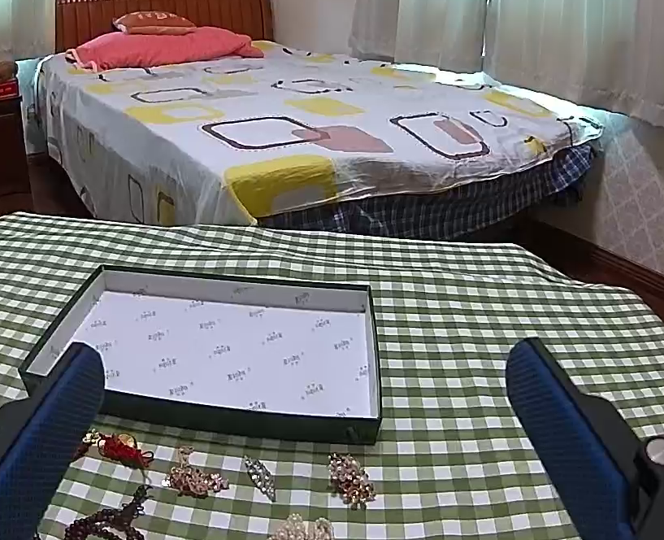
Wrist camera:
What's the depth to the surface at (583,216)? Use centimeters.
174.3 cm, roughly.

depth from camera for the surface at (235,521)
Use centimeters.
Roughly 33.2 cm from the viewpoint.

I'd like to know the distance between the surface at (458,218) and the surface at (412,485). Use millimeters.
About 913 mm.

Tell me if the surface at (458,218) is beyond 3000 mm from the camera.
No

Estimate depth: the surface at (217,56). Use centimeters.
Roughly 223.6 cm.

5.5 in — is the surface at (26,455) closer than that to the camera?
Yes

